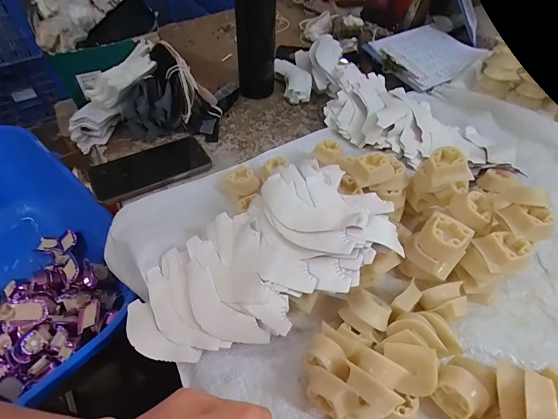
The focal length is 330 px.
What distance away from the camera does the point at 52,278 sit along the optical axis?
1.821 feet

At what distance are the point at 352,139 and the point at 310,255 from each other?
0.939ft

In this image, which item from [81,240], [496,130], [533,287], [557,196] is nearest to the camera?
[533,287]

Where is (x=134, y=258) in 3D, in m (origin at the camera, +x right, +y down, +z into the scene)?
(-0.169, 0.058, 0.372)

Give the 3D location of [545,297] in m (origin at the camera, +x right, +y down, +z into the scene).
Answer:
(0.283, 0.095, 0.366)

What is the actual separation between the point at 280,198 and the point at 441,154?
0.591ft

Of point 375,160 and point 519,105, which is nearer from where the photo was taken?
point 375,160

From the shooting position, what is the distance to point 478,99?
22.96 inches

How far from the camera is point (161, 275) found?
13.94 inches

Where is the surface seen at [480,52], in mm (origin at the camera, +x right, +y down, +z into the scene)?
(388, -302, 679)

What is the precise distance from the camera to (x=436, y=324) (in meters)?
0.302

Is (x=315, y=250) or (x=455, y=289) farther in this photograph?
(x=455, y=289)

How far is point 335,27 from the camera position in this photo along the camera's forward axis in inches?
28.52

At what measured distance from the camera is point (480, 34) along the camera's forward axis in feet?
2.583

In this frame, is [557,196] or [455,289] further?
[557,196]

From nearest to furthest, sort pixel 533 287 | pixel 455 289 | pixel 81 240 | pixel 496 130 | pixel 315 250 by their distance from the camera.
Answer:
pixel 315 250
pixel 455 289
pixel 533 287
pixel 496 130
pixel 81 240

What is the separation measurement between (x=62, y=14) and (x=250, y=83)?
12.43 inches

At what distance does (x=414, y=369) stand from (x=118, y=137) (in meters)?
0.504

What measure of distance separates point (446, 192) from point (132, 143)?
0.444 metres

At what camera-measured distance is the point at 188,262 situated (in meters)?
0.340

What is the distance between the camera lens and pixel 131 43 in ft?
1.765

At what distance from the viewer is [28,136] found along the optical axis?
0.653 m

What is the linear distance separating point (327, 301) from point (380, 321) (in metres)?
0.066
